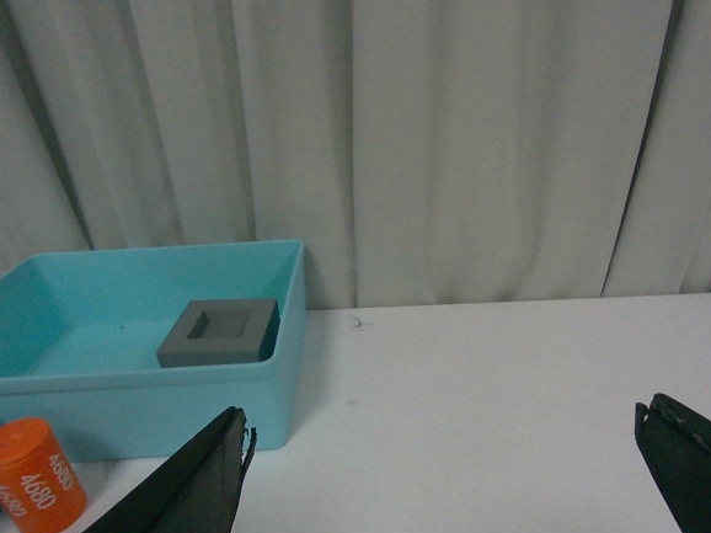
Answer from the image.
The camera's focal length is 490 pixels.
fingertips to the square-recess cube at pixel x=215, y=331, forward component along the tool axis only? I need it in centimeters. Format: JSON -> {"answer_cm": 31.2}
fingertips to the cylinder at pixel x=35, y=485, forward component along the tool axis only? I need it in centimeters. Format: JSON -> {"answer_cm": 15.4}
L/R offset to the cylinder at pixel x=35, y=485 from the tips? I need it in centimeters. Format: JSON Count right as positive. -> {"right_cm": -25.5}
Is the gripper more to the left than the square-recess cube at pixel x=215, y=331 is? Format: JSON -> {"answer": false}
